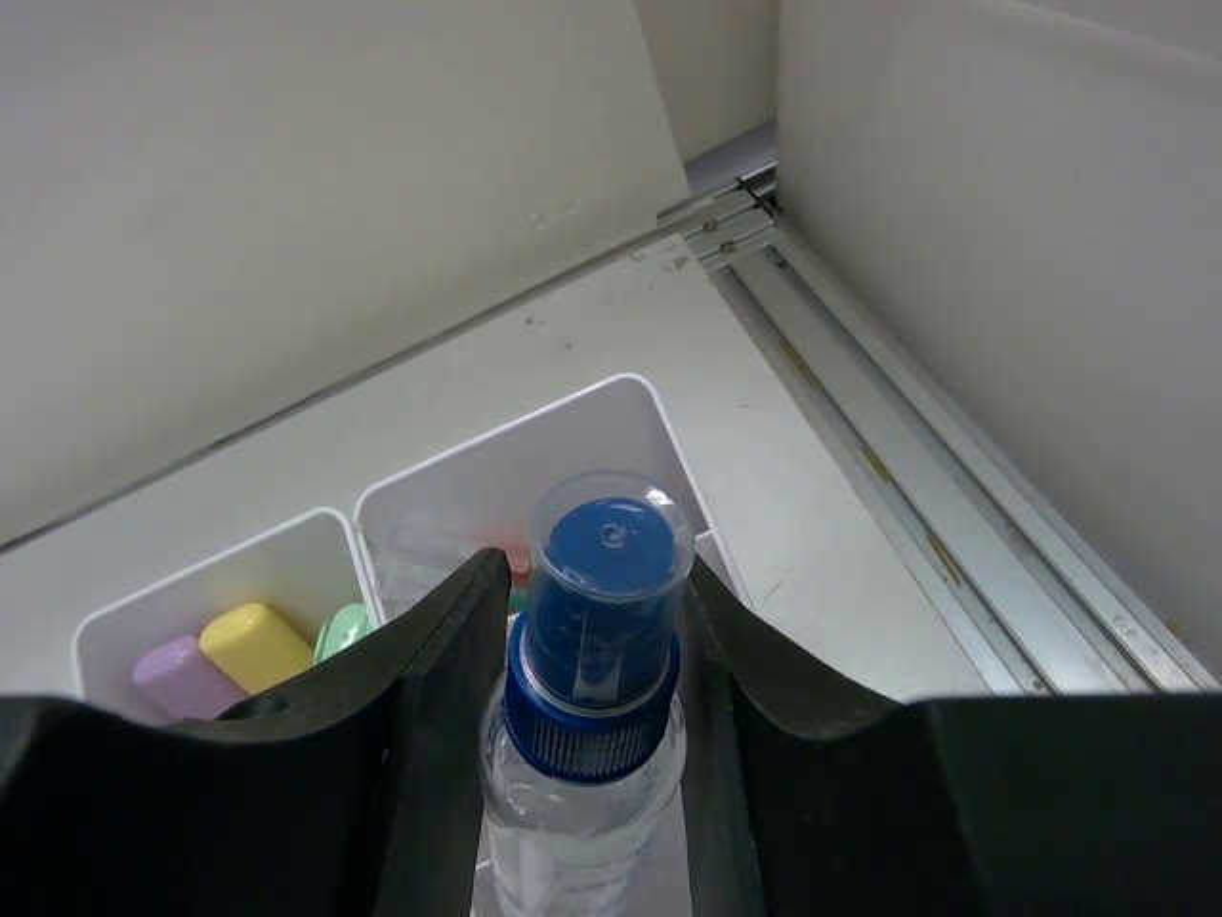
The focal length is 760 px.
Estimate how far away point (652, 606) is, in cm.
10.6
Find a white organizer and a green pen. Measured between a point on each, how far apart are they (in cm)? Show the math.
White organizer: at (468, 497), depth: about 22.7 cm
Green pen: at (346, 621), depth: about 21.4 cm
Gap in the image plane: about 4.8 cm
Depth gap = 22.7 - 21.4 = 1.3 cm
Distance = sqrt(gap in the image plane^2 + depth gap^2) = sqrt(4.8^2 + 1.3^2) = 5.0 cm
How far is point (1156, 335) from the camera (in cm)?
24.7
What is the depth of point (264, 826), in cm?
5.2
